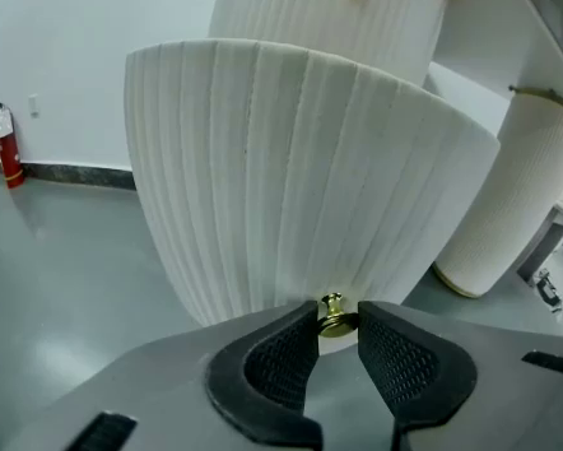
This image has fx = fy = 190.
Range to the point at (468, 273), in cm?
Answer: 48.2 cm.
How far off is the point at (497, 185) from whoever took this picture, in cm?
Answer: 35.1 cm.
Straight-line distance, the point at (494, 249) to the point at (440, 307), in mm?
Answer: 291 mm.
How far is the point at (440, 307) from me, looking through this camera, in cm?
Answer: 52.2 cm.
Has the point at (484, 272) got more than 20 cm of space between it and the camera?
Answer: Yes.
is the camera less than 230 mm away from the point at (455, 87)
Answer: No.
